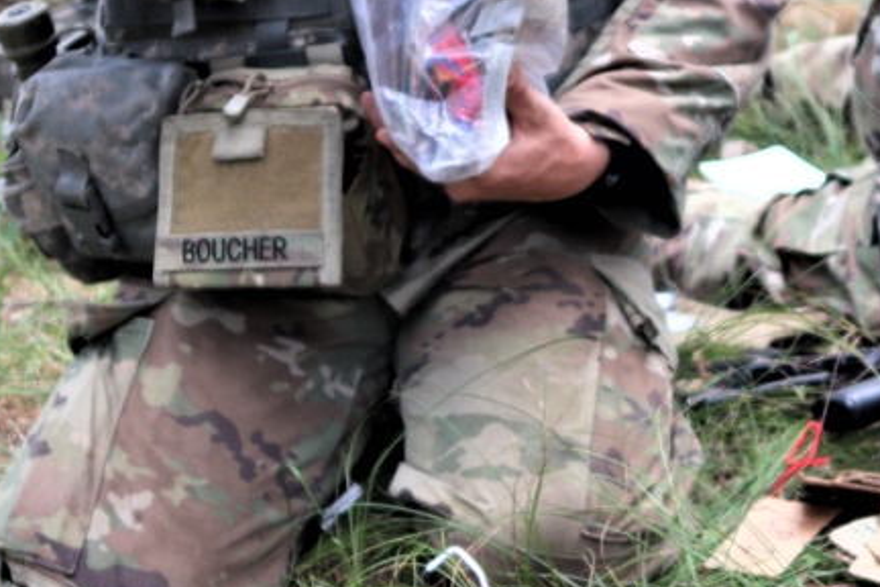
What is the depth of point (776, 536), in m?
3.412
